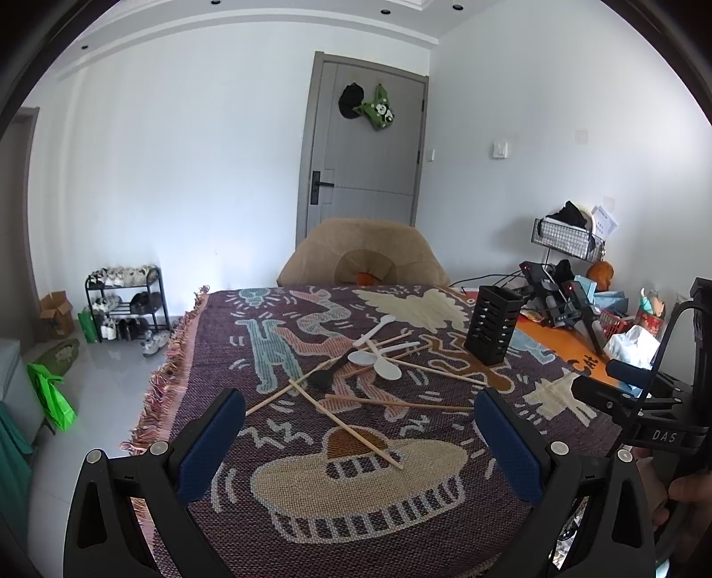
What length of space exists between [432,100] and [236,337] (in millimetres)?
2058

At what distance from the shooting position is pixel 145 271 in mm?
1378

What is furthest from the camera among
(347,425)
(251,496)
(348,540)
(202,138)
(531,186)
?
(202,138)

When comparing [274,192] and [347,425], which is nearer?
[347,425]

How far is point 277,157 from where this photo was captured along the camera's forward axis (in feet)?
5.007

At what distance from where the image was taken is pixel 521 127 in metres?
0.901

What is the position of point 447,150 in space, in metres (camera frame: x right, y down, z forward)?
(0.571, -1.021, 1.488)

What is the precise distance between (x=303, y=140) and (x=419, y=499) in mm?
1882

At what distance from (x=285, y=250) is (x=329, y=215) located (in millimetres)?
385

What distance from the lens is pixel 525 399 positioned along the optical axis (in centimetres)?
34.6

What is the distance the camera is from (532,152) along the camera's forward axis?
34.86 inches

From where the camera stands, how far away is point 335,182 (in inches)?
67.32

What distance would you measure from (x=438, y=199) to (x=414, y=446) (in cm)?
170.2

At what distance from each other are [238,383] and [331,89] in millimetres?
1905

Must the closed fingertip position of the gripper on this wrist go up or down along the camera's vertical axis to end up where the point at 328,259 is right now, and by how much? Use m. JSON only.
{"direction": "up", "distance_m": 0.201}

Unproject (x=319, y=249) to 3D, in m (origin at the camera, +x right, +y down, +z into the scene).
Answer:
(-0.131, -0.203, 0.902)

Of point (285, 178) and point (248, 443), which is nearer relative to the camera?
point (248, 443)

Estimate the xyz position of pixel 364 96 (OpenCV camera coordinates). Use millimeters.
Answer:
(44, -1474, 1474)

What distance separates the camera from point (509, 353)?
1.553 ft

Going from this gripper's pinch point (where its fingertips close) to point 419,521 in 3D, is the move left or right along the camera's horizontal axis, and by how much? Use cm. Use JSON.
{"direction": "right", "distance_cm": 5.5}

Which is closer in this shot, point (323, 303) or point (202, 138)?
point (323, 303)

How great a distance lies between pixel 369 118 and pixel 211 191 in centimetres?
116.9

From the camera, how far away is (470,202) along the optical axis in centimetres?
135.7

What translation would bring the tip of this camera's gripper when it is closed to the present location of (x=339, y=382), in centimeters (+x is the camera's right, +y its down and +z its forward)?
(-2.5, 6.5, 23.4)

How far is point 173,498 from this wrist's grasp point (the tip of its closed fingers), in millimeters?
99

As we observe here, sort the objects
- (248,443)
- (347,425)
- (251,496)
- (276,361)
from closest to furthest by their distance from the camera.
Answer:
1. (251,496)
2. (248,443)
3. (347,425)
4. (276,361)

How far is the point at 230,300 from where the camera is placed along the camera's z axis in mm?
577
